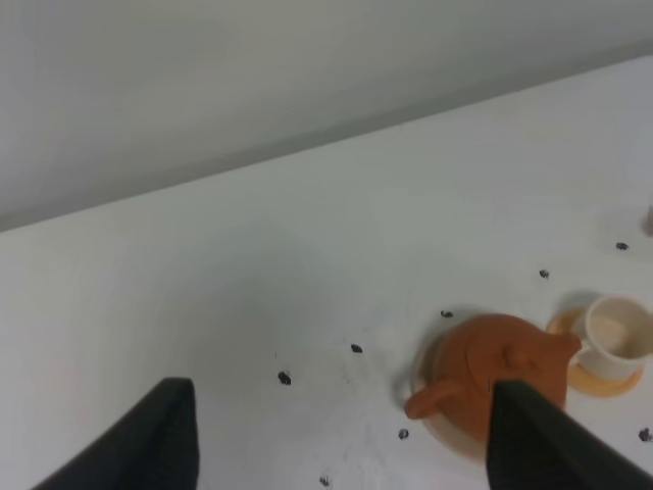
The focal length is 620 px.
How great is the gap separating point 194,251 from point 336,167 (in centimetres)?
15.0

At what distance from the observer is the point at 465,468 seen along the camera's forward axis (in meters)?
0.434

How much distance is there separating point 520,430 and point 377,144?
497mm

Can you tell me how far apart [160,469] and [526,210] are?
19.60 inches

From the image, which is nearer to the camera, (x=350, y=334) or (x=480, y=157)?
(x=350, y=334)

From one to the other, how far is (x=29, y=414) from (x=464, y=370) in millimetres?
305

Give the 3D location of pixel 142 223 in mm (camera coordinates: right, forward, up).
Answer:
(-162, 530, 22)

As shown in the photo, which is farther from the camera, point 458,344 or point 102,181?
point 102,181

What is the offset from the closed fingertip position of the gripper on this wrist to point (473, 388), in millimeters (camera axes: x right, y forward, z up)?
(87, 273, -59)

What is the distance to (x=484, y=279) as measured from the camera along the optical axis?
51.3cm

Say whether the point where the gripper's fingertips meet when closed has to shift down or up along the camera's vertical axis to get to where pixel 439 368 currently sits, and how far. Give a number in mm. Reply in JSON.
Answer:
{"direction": "down", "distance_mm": 51}

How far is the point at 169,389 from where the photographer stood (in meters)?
0.113

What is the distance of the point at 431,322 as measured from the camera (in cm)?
49.1

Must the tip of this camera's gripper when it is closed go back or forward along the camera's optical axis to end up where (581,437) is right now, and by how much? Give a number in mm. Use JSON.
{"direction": "back", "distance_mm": 28}

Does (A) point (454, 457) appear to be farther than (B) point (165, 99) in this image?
No

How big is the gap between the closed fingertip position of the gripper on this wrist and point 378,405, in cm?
34.3

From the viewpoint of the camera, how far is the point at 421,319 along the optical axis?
0.492 meters

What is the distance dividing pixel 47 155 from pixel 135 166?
0.075 meters

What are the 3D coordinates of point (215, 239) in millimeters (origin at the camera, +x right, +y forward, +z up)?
(-99, 524, 8)

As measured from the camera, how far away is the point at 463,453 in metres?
0.434

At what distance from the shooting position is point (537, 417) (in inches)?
3.99

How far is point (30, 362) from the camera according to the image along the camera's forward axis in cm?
46.3

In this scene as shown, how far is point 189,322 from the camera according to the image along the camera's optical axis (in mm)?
484

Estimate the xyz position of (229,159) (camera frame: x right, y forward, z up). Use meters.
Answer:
(-0.102, 0.610, 0.088)

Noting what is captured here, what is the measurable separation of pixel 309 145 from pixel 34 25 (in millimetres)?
283
